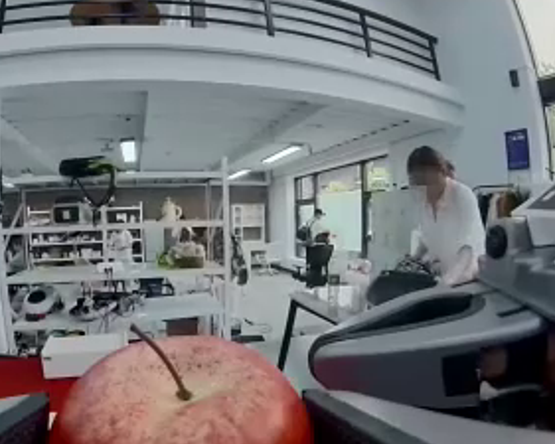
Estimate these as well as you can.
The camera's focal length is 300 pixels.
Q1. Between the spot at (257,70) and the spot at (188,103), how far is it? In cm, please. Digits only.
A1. 112.6

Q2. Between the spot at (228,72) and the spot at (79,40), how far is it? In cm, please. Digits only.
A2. 127.5

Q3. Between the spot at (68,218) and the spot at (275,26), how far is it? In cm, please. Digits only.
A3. 286.9

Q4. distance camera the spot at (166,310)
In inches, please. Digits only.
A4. 99.2

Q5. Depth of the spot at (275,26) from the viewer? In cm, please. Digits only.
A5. 300.5

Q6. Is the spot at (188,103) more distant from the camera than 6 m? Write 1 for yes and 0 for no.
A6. 0

